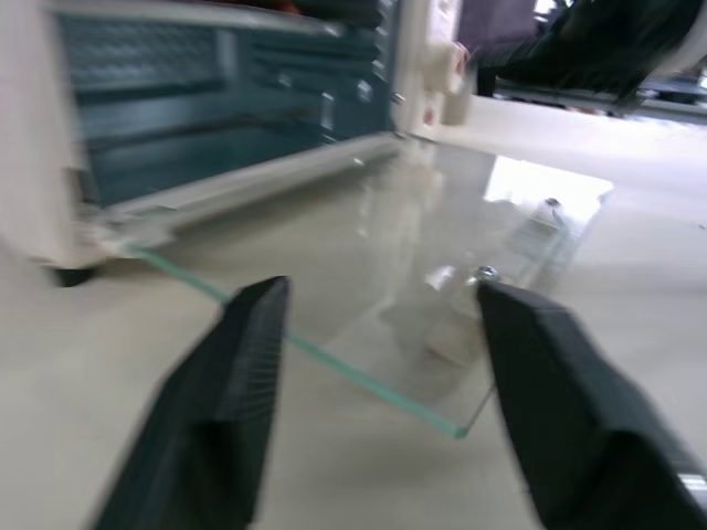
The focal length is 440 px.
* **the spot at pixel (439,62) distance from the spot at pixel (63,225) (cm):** 30.3
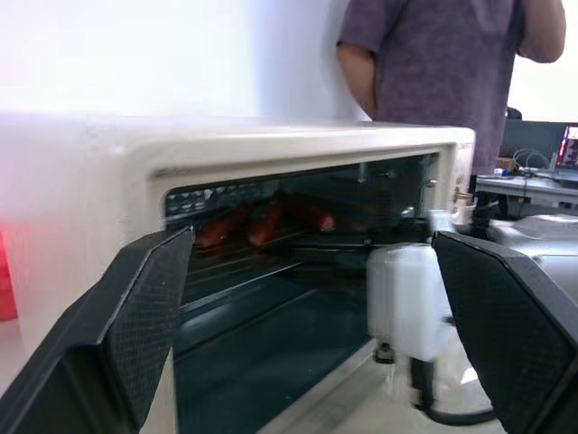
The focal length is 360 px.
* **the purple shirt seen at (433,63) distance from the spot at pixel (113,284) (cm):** 92.0
